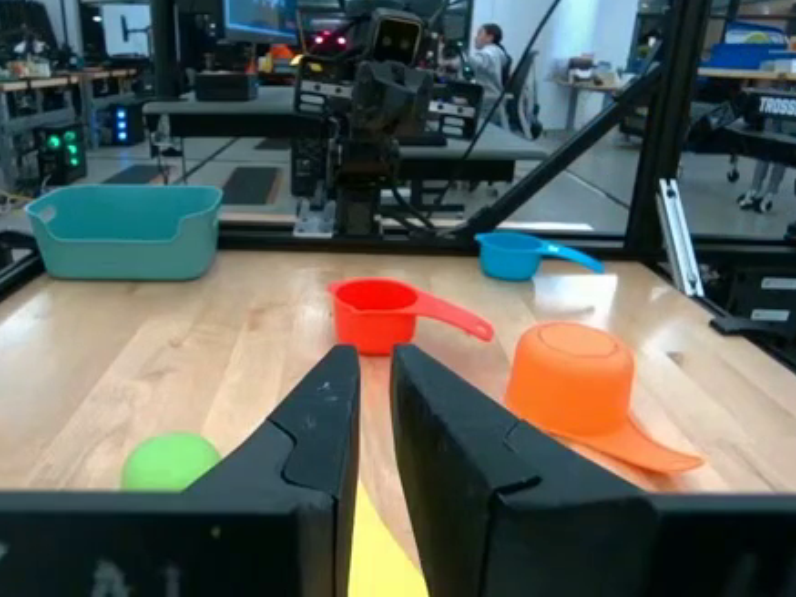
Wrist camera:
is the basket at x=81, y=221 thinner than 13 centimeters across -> No
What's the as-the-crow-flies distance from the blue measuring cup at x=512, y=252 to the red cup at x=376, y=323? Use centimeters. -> Approx. 25.1 centimeters
